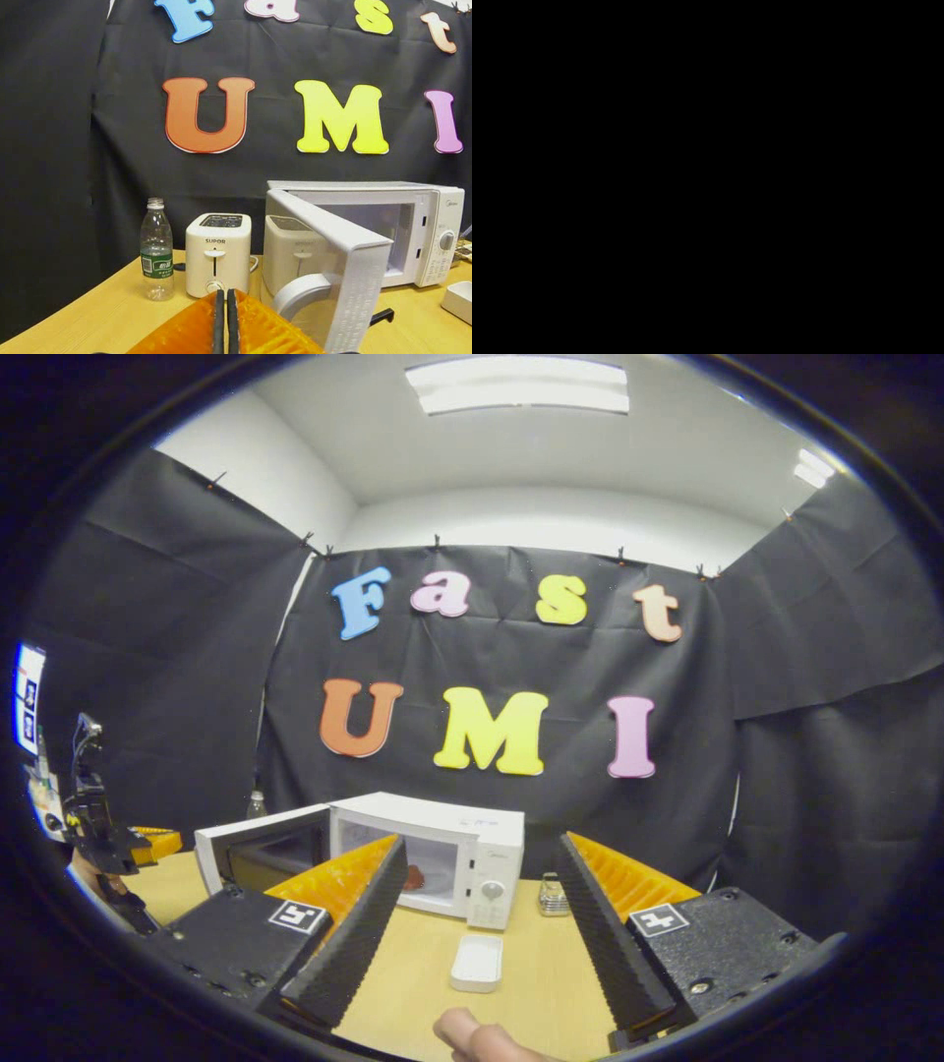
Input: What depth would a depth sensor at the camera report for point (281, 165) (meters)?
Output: 0.848 metres
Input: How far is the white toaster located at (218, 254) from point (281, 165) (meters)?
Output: 0.487 metres
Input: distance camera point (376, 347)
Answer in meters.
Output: 0.265 metres
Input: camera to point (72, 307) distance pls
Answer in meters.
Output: 0.340 metres
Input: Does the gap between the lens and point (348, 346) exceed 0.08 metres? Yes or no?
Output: Yes
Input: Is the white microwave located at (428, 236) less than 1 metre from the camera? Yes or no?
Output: Yes
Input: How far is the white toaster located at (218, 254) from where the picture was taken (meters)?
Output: 0.433 metres
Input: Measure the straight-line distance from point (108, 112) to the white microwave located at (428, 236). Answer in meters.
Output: 0.933 metres
